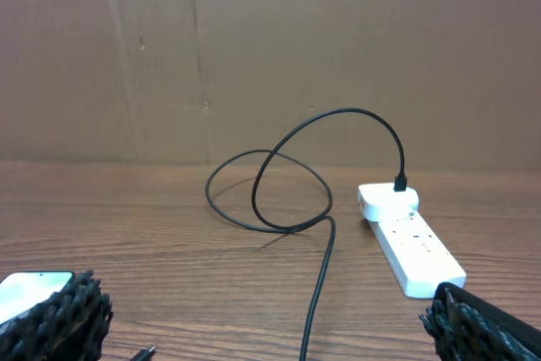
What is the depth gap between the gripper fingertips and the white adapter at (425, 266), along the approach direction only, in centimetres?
The white adapter at (425, 266): 19.6 centimetres.
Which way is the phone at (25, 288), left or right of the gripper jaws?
Left, as far as I can tell.
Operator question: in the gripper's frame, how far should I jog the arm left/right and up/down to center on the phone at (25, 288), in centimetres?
To center the phone at (25, 288) on the tool axis, the gripper moves 26.0 centimetres to the left and 17.3 centimetres down.
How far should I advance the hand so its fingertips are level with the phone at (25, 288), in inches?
Close to 7.3 inches.
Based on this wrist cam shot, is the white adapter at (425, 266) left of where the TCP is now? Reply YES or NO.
NO
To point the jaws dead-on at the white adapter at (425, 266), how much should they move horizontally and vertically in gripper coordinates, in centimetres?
It's 15.5 centimetres to the right and 15.1 centimetres down.
